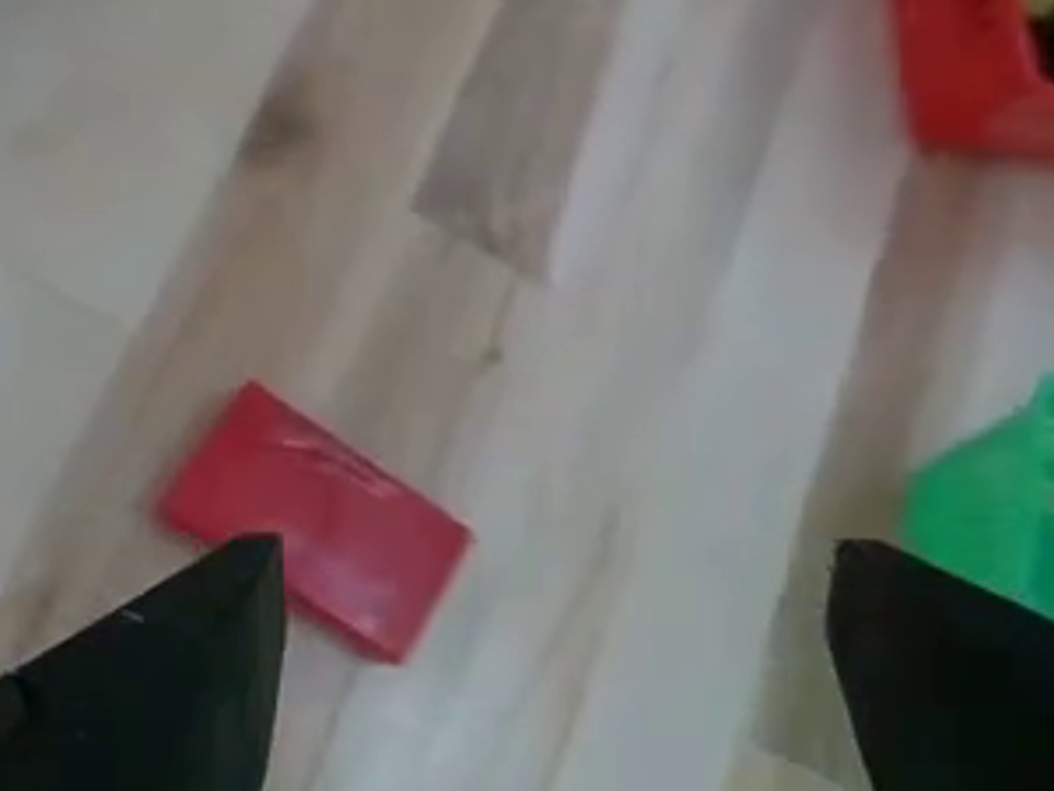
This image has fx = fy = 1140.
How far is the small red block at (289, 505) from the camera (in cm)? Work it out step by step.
True size ~ 6.1 cm
Opposite edges: (200, 446), (436, 603)
Size in pixels = sqrt((436 - 200)**2 + (603 - 446)**2) = 283 px
Distance from the camera = focal length * true size / size in pixels = 1140 * 6.1 / 283 = 24.6 cm
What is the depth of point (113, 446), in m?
0.249
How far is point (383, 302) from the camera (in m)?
0.278
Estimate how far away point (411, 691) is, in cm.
26.0
